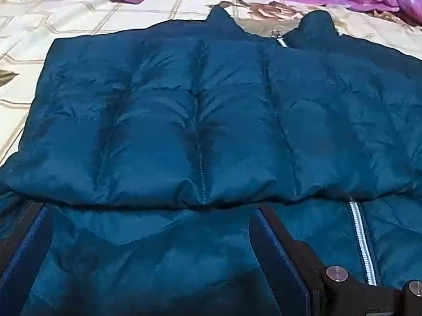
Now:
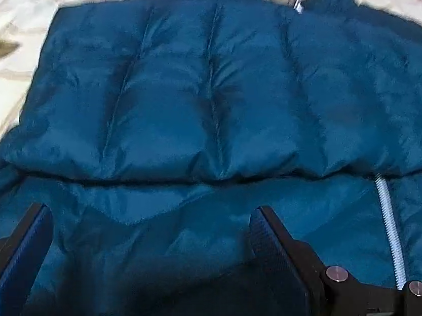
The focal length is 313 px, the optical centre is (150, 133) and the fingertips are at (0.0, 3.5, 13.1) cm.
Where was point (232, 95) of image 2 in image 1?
[215, 129]
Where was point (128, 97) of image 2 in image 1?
[121, 130]
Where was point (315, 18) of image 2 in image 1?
[296, 53]
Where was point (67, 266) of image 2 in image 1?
[65, 282]
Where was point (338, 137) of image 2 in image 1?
[312, 165]
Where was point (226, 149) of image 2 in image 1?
[208, 177]
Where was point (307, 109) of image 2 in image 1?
[284, 140]
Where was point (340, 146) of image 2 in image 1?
[314, 173]
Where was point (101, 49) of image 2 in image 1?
[95, 84]
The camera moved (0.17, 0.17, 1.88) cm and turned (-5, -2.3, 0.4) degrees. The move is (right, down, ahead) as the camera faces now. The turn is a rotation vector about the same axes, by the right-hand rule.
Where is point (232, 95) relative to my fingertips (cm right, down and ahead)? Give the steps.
Match in image 1: (215, 129)
Lens distortion: small
With the camera's turn undone = (215, 129) rotated by (5, 2.3, -0.4) degrees = (228, 101)
Parallax in y = 101 - 95 = 6 px, too small to triangulate
Depth by eye ≈ 19.0 cm
Right of the camera ≈ 5.1 cm
Down from the camera ≈ -2.4 cm
Offset = (right, down, depth) - fingertips = (5.1, -2.4, 19.0) - (0.0, 3.5, 13.1) = (5.1, -5.9, 5.9) cm
Between the fingers? no
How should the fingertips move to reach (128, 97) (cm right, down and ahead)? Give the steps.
Match in image 1: (121, 130)
Lens distortion: small
With the camera's turn undone = (121, 130) rotated by (5, 2.3, -0.4) degrees = (133, 103)
Parallax in y = 103 - 97 = 6 px, too small to triangulate
Depth by eye ≈ 19.8 cm
Right of the camera = (x - centre x) * depth / focal length = (128 - 150) * 19.8 / 313 = -1.4 cm
Down from the camera = (y - centre y) * depth / focal length = (97 - 133) * 19.8 / 313 = -2.3 cm
Offset = (right, down, depth) - fingertips = (-1.4, -2.3, 19.8) - (0.0, 3.5, 13.1) = (-1.4, -5.8, 6.7) cm
Between the fingers? no
